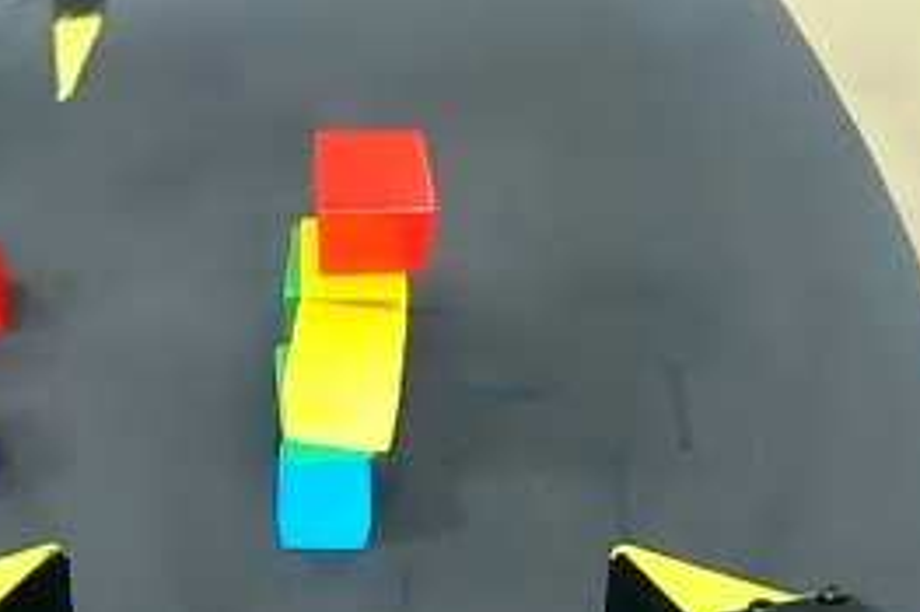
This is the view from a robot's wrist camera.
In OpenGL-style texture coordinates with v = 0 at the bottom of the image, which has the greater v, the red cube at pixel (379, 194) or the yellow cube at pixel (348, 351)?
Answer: The red cube.
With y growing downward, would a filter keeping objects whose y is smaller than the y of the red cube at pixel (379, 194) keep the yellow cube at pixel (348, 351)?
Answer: No.
